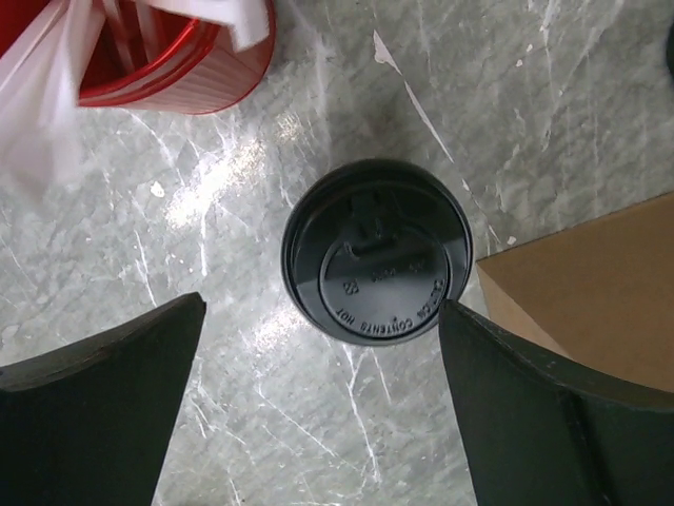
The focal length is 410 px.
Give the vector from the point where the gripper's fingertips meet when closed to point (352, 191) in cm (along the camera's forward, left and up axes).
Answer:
(2.3, -1.3, 4.5)

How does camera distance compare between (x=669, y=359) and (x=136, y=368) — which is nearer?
(x=136, y=368)

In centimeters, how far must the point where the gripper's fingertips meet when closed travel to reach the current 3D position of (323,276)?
3.7

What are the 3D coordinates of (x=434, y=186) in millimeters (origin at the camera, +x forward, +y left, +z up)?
(177, -42, 30)

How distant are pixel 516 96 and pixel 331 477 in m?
0.347

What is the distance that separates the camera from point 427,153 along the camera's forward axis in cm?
28.5

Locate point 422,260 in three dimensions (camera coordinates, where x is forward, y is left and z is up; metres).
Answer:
(0.185, -0.039, -0.002)

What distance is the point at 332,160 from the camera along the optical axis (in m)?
0.284

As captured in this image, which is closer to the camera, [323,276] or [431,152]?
[323,276]

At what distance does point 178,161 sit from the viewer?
11.04 inches

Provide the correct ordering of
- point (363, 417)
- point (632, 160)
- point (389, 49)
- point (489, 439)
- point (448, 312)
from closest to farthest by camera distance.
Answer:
point (489, 439)
point (448, 312)
point (389, 49)
point (632, 160)
point (363, 417)

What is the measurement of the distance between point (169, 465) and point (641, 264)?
394 mm

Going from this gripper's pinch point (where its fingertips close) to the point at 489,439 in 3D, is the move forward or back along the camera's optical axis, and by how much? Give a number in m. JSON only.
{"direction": "back", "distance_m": 0.050}

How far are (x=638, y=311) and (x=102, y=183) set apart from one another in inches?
13.09

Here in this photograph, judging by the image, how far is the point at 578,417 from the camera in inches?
2.49

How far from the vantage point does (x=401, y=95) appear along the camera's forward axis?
0.893 feet

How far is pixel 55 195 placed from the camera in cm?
28.5

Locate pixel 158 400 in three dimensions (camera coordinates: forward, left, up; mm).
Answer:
(113, 49, -40)

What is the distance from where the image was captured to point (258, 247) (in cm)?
30.2

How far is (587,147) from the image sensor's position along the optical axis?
0.942 ft

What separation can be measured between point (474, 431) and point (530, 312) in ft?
0.476

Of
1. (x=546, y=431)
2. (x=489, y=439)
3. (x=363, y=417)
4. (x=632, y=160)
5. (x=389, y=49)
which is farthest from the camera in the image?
(x=363, y=417)

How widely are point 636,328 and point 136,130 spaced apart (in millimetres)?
311

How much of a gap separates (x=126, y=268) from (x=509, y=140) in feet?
0.949

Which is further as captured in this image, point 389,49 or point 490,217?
point 490,217

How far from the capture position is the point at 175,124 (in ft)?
0.895

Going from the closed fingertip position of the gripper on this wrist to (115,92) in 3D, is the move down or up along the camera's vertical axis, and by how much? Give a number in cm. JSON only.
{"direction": "up", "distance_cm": 6.8}
